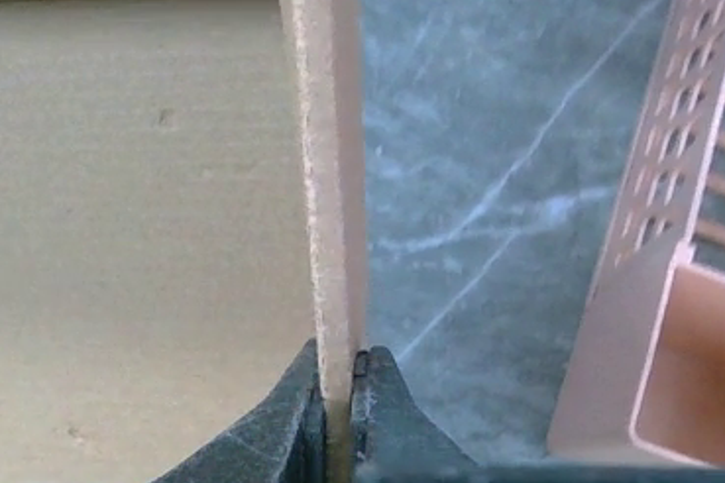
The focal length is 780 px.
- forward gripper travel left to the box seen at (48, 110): 5.7 cm.
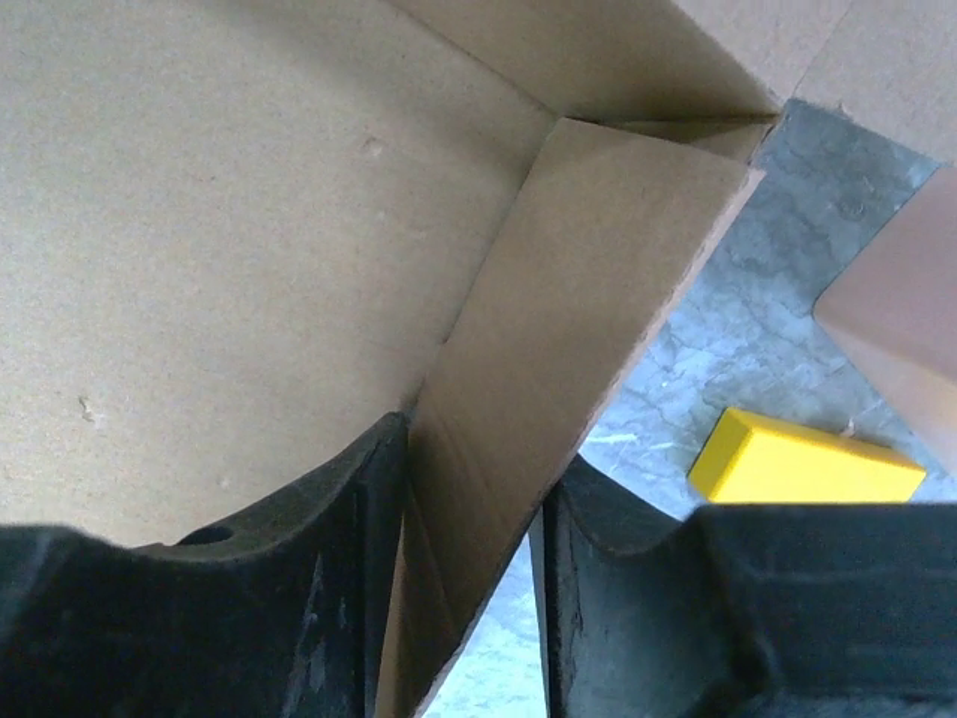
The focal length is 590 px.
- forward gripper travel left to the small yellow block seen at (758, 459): 0.8 cm.
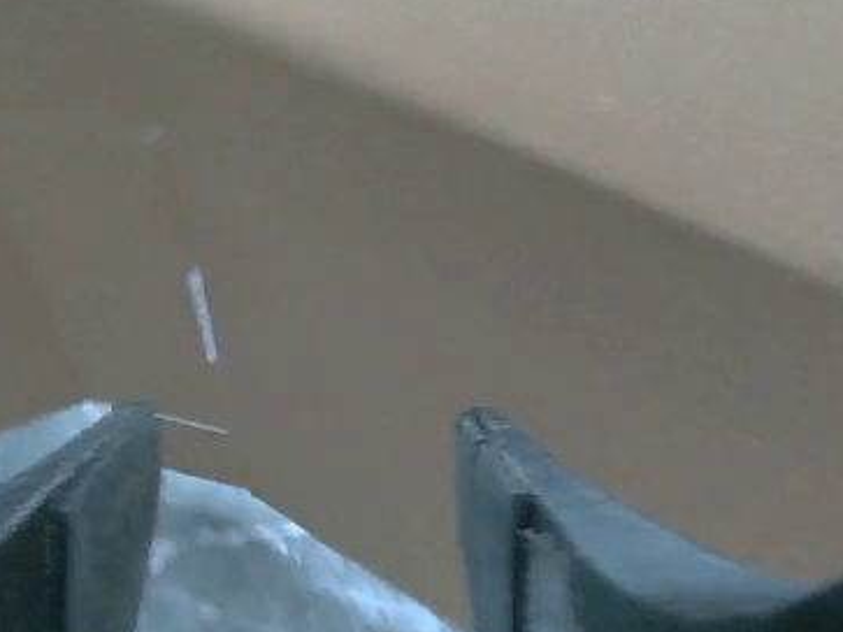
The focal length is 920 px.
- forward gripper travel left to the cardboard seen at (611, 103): 4.8 cm.
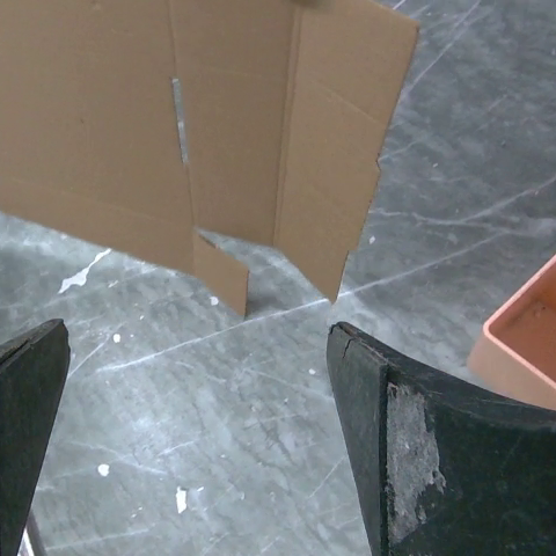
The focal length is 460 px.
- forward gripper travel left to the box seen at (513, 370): 2.2 cm.
